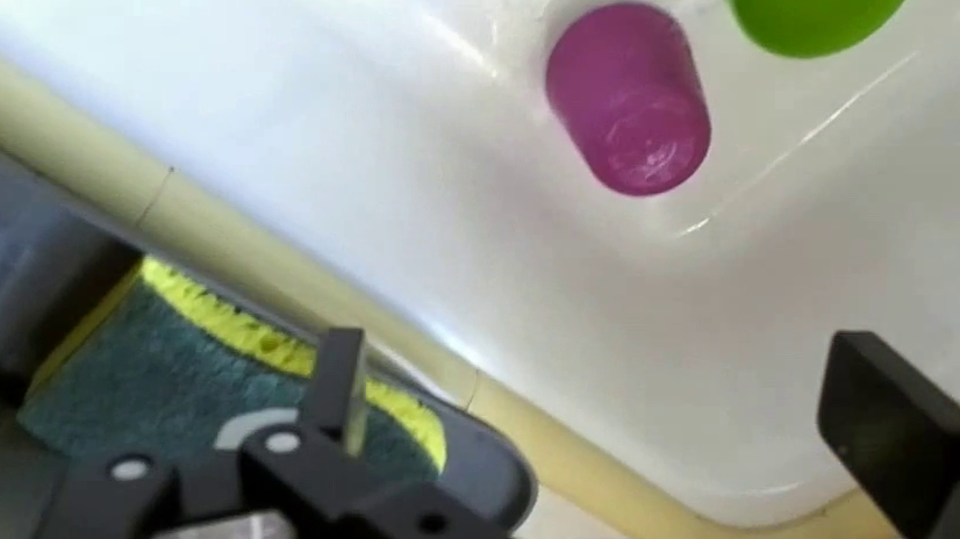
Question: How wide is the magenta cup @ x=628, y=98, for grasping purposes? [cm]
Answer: 6.5

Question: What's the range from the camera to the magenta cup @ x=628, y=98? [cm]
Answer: 37.7

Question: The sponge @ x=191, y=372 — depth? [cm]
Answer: 25.0

